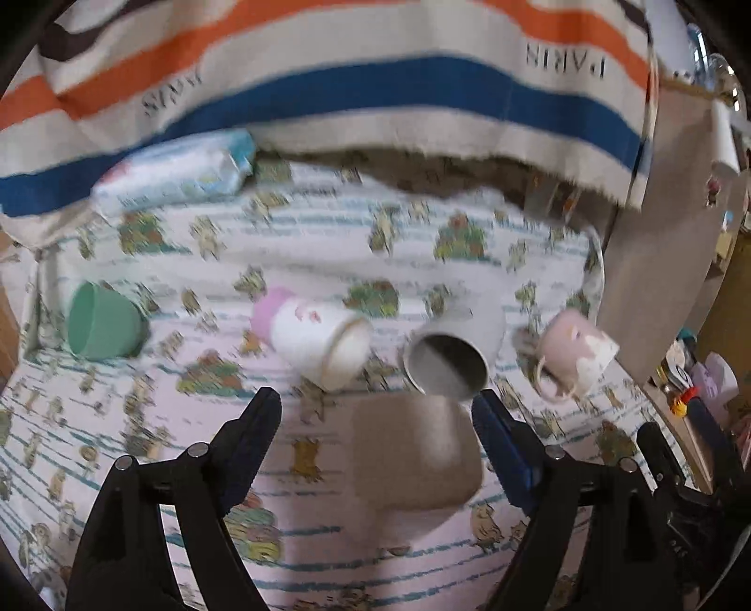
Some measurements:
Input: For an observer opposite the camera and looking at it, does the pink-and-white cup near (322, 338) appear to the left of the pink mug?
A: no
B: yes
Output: A: no
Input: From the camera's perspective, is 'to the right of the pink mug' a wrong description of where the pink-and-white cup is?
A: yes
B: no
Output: A: yes
